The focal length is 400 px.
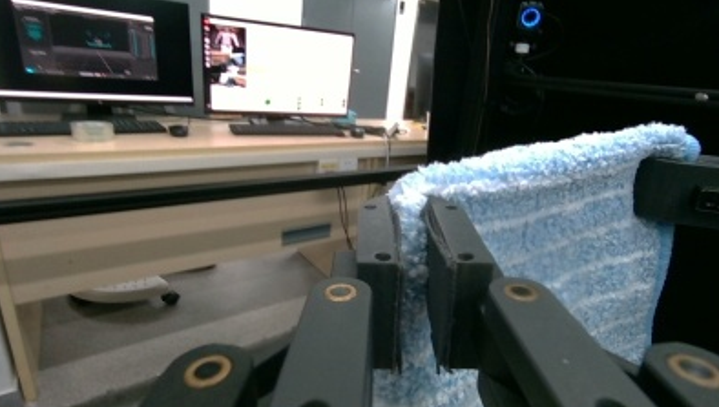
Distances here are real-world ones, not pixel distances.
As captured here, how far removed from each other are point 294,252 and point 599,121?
1.595 m

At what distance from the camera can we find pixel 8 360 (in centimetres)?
109.8

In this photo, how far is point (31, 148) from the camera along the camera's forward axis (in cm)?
103.5

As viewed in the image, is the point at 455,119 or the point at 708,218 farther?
the point at 455,119

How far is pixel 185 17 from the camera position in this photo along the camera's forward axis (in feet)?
4.719

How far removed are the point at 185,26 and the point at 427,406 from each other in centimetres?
165.3

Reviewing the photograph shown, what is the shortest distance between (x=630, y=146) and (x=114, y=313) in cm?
185.6

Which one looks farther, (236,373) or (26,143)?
(26,143)

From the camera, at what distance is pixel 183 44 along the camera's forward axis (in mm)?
1460

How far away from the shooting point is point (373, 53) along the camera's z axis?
5268mm

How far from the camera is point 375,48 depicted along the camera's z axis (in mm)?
5253

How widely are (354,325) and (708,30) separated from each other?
1.296 m

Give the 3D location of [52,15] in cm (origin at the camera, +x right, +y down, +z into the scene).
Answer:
(-95.3, -58.3, 124.8)

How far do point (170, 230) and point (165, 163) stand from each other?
9.44 inches

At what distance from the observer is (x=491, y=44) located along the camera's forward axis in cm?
127.2

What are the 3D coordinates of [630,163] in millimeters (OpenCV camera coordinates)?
(103, -15, 148)

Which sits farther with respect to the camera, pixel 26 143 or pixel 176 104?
pixel 176 104

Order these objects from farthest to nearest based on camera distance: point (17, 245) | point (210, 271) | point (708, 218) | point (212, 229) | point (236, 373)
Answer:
point (210, 271), point (212, 229), point (17, 245), point (708, 218), point (236, 373)

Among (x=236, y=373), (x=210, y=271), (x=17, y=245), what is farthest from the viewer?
(x=210, y=271)

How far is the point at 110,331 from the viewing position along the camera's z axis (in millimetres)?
1477

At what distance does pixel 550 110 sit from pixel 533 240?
1.323 m

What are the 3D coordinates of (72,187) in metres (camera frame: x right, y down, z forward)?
(-0.755, -0.043, 1.049)

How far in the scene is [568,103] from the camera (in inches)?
48.56
